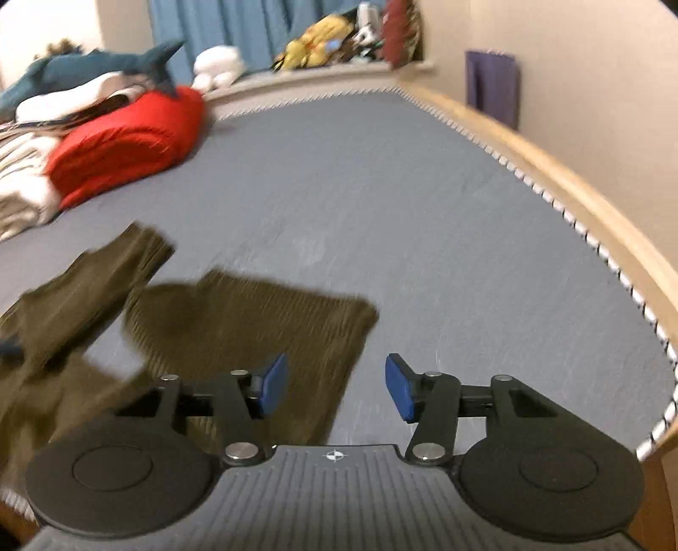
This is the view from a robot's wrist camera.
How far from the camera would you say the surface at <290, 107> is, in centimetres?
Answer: About 108.9 centimetres.
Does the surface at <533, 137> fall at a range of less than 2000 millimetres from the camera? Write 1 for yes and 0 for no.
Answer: 1
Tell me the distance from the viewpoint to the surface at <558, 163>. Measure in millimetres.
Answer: About 569 millimetres.
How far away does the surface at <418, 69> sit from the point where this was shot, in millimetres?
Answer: About 1122 millimetres.
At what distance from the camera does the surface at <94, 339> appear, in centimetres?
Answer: About 38.3 centimetres.
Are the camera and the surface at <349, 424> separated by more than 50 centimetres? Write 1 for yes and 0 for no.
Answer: 0
